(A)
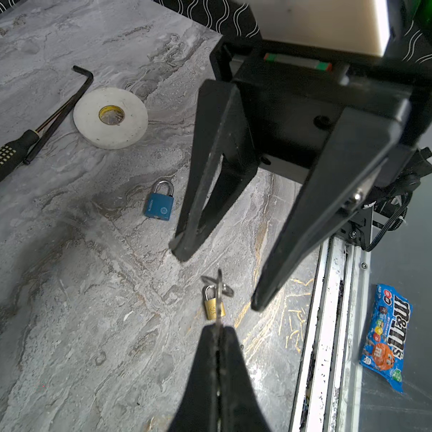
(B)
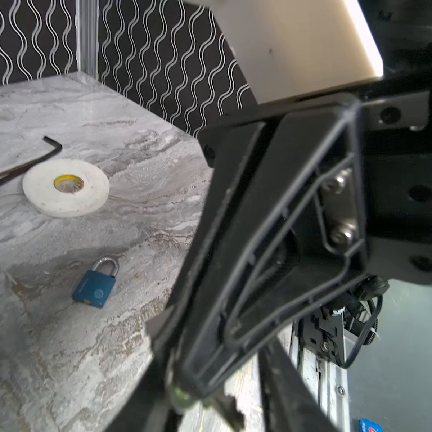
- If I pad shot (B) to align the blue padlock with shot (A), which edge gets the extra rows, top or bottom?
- Bottom.
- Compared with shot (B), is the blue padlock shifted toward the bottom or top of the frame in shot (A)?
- Top.
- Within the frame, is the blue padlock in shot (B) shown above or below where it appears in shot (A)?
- Below.
